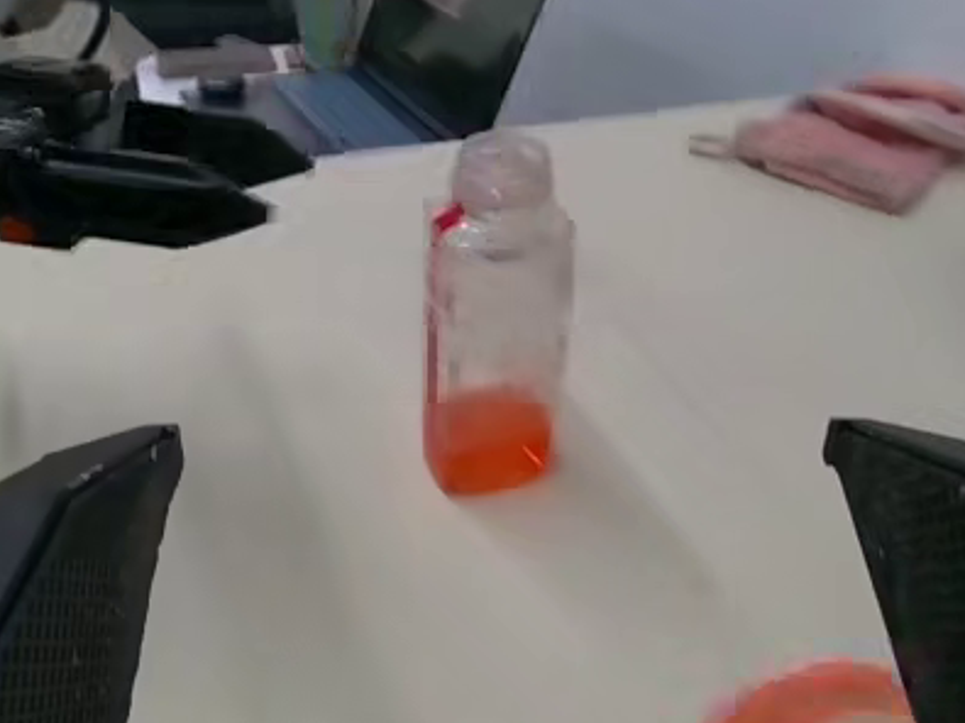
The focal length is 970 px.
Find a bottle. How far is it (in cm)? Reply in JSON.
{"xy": [502, 240], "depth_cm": 35.3}
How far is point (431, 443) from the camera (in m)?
0.415
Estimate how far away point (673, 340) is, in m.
0.521
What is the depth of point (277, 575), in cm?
38.4
